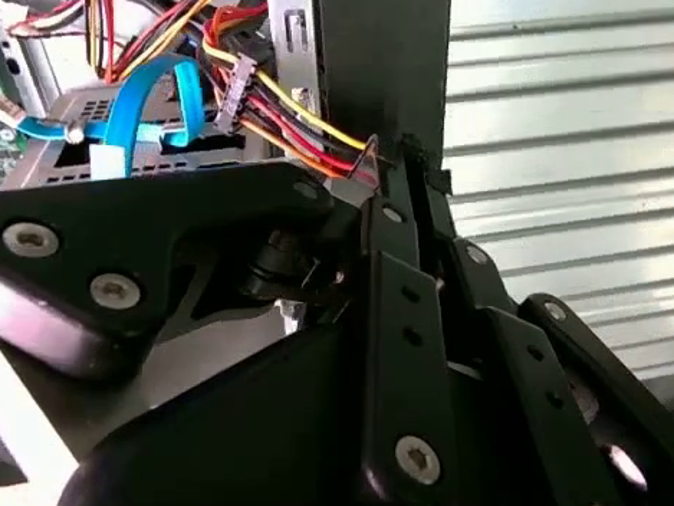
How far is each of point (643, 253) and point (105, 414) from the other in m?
0.487

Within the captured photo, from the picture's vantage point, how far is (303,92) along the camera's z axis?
0.535 feet

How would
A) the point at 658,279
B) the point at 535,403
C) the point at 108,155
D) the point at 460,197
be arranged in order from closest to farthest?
the point at 535,403 → the point at 108,155 → the point at 460,197 → the point at 658,279

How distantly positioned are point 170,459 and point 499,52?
1.103 ft

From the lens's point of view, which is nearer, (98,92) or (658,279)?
(98,92)

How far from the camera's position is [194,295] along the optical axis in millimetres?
100

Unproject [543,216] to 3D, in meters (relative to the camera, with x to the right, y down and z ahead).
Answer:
(0.158, -0.028, 0.426)

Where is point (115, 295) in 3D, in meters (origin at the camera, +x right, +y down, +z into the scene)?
(-0.028, 0.005, 0.072)

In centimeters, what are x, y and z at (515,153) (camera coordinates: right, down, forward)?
(12.4, -7.0, 38.7)

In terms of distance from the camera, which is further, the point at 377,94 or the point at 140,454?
the point at 377,94

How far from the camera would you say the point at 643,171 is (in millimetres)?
413

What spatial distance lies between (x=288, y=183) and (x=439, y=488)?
6.6 centimetres

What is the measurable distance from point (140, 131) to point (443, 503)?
23.4 cm

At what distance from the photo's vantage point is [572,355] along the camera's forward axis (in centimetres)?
11.1

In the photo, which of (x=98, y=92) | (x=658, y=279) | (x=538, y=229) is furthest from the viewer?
(x=658, y=279)

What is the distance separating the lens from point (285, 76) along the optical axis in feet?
0.524

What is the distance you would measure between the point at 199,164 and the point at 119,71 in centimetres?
6.1

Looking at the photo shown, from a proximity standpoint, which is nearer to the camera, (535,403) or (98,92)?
(535,403)

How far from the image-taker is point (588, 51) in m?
0.348

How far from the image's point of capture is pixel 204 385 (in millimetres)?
72

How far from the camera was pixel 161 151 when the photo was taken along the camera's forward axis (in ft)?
0.818

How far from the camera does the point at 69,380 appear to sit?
7.1 cm

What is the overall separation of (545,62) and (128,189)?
0.327 metres
